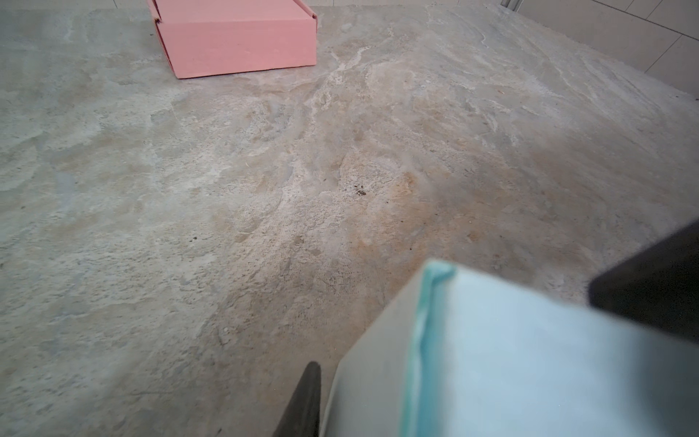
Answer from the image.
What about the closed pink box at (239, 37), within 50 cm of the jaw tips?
Yes.
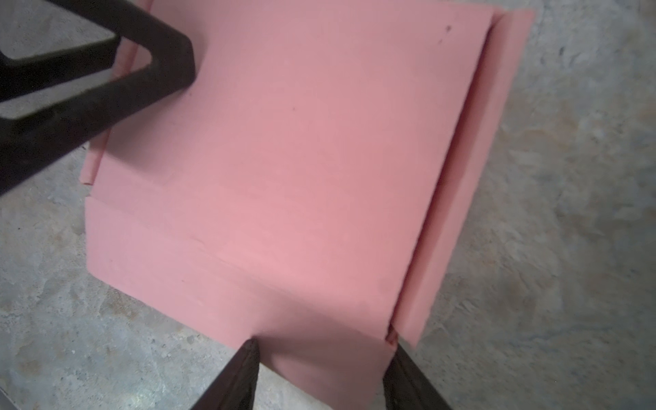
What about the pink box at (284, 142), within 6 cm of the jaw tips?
No.
